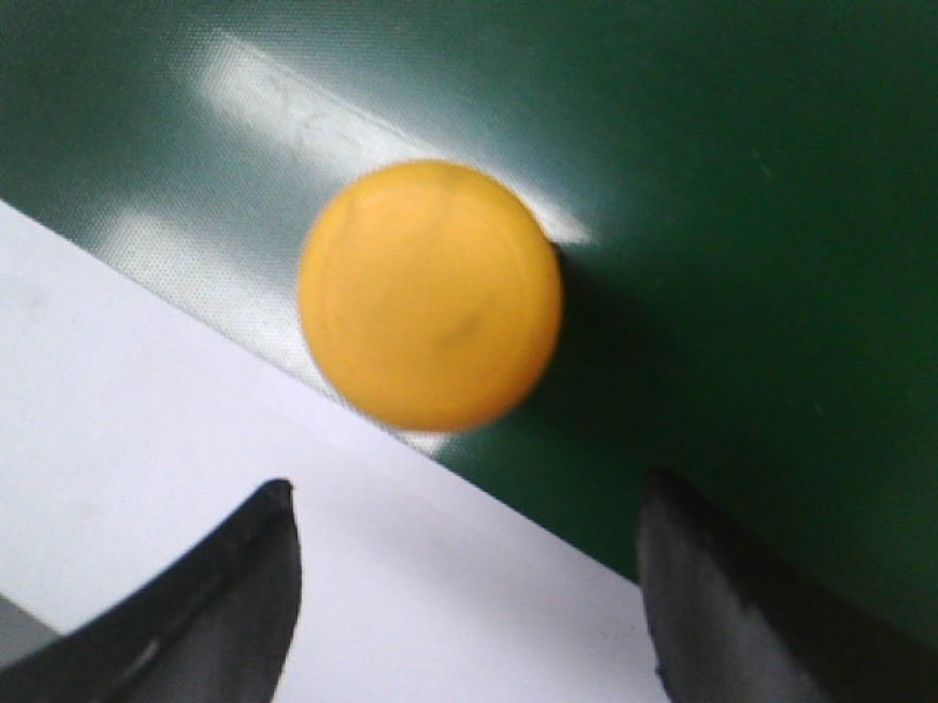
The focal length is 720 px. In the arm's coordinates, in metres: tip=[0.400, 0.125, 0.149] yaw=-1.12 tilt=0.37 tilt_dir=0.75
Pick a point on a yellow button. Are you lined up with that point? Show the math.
Yellow button: at (431, 300)
Spot straight below the gripper: (508, 463)
Offset right in the image: about -0.004 m
Offset up in the image: about 0.036 m
Image right, in the arm's axes = (cos(yaw), sin(yaw)) = (cos(-1.12), sin(-1.12)) = (0.436, -0.900)
Image up, in the arm's axes = (-sin(yaw), cos(yaw)) = (0.900, 0.436)
Move = offset right * image right + offset up * image up = -0.004 * (0.436, -0.900) + 0.036 * (0.900, 0.436) = (0.031, 0.019) m
New position = tip + move = (0.400, 0.125) + (0.031, 0.019) = (0.431, 0.144) m
Distance to move = sqrt(0.031^2 + 0.019^2) = 0.036 m
Lined up (within 0.02 m)? 0.036 >= 0.02, so no
